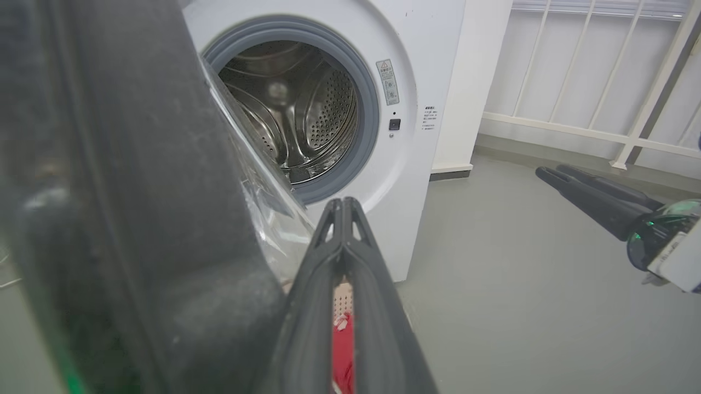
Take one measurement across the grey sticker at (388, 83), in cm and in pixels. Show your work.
Actual size ≈ 7.9 cm
Edge pixels: (383, 60), (394, 103)
Size in the image = √((394 − 383)² + (103 − 60)²) = 44 px
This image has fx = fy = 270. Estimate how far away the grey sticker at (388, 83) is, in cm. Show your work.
Distance from the camera = focal length × actual size / size in the image = 270 × 7.9 / 44 = 48.5 cm
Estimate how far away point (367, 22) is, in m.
0.43
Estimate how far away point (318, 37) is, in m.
0.42
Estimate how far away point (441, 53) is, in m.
0.47
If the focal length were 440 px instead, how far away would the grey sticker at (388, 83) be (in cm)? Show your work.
Distance from the camera = focal length × actual size / size in the image = 440 × 7.9 / 44 = 79.0 cm
